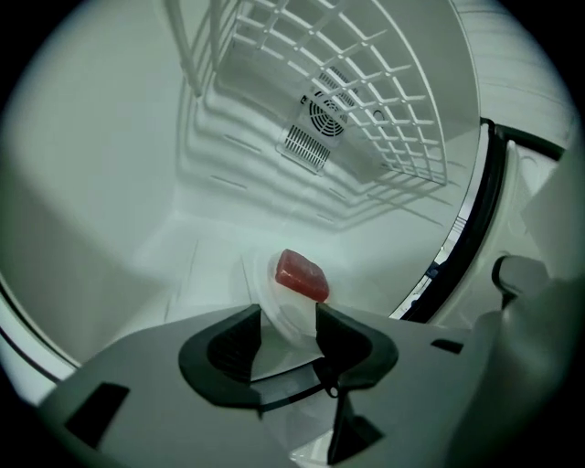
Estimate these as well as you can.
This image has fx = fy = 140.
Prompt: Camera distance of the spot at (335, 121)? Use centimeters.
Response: ~19.1cm

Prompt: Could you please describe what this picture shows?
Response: A gripper with black fingertips reaches into a white compartment with a wire rack and vents, towards a red block-shaped item on a white surface.

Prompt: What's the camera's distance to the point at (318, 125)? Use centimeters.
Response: ~19.0cm

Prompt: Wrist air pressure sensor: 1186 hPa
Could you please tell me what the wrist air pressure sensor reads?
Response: The wrist air pressure sensor reads 1186 hPa.

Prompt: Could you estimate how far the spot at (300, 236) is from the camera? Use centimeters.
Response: ~29.5cm

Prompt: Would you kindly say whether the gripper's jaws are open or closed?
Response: They are open.

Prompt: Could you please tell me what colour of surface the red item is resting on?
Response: The red item is resting on a white surface.

